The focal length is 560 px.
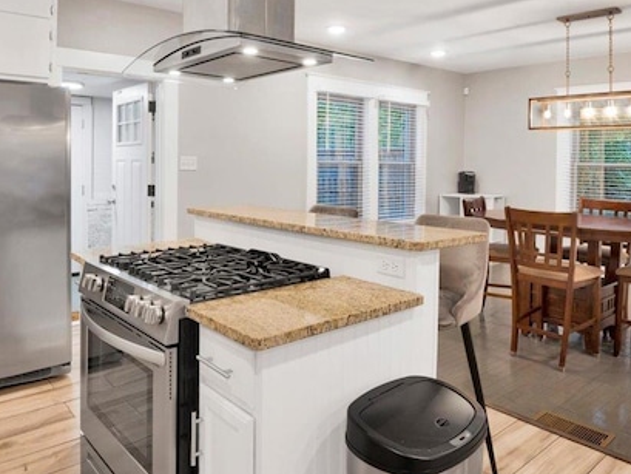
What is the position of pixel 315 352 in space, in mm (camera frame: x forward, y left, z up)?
(1545, 1, -321)

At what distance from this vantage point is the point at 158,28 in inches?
185

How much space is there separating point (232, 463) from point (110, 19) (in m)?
3.93

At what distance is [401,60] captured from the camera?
275 inches

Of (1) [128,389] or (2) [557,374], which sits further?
(2) [557,374]

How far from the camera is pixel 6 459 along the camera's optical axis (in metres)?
2.49

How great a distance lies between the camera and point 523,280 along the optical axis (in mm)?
4192

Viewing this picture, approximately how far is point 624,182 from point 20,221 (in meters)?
6.46

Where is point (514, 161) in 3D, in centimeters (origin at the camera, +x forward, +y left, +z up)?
(753, -256, 96)

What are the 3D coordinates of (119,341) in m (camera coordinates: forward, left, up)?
(1.83, 0.65, -0.35)

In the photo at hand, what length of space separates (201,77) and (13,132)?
1.28 m

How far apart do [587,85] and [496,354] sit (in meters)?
4.25

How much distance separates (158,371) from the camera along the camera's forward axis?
166 cm

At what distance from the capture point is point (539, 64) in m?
7.23

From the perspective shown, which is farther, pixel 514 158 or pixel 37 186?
pixel 514 158

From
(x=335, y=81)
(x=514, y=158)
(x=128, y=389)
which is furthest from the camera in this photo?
(x=514, y=158)

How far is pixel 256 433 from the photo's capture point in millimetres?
1430

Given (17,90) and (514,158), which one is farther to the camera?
(514,158)

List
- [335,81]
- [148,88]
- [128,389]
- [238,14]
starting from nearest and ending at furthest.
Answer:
[128,389] → [238,14] → [148,88] → [335,81]

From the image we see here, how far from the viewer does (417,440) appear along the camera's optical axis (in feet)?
4.76

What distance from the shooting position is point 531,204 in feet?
24.4

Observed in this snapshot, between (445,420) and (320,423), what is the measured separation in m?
0.34

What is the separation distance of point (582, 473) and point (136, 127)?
423 cm
